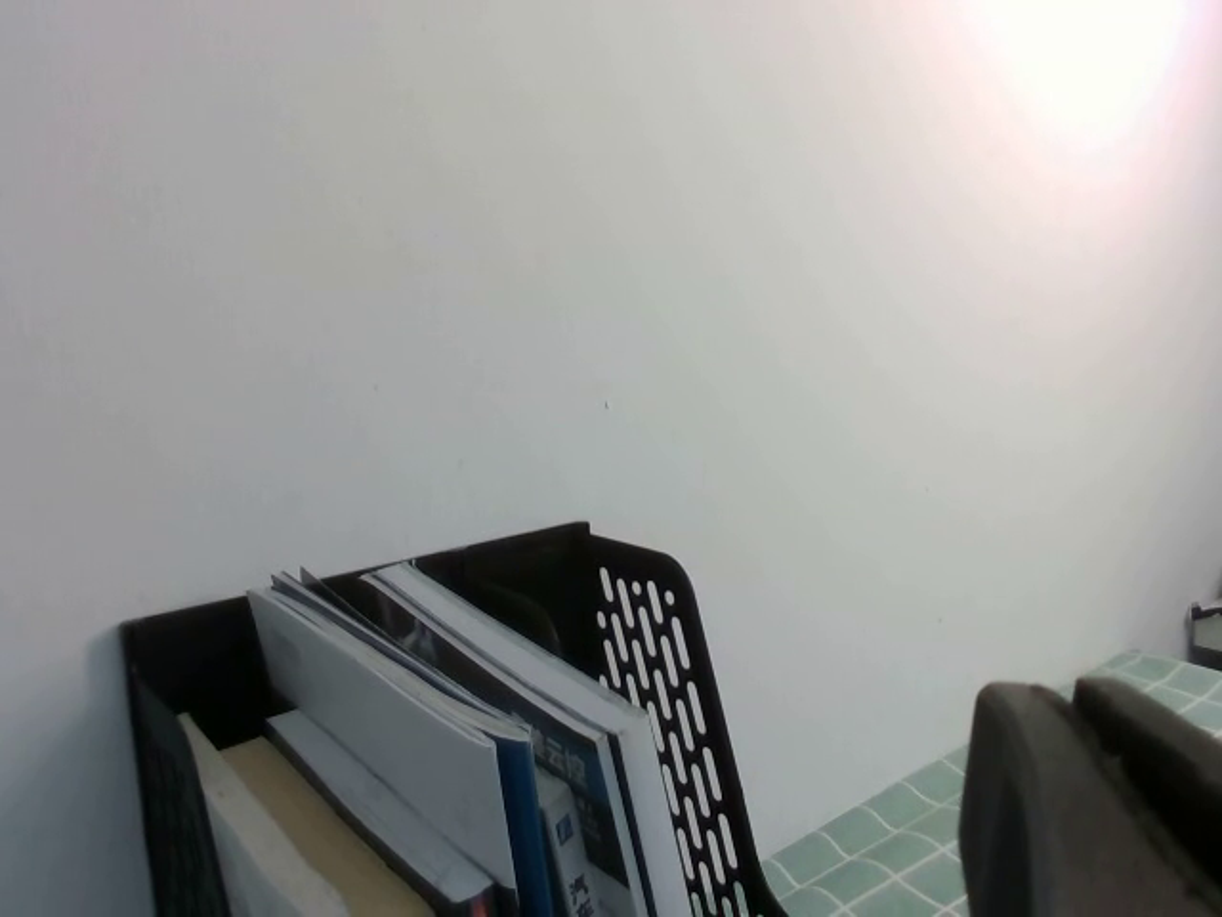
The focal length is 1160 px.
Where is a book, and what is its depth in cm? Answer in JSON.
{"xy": [413, 849], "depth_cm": 35.1}
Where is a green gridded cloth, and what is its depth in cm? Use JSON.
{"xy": [884, 858], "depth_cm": 67.3}
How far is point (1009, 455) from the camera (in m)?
0.794
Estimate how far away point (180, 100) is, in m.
0.451
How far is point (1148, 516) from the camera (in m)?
0.910
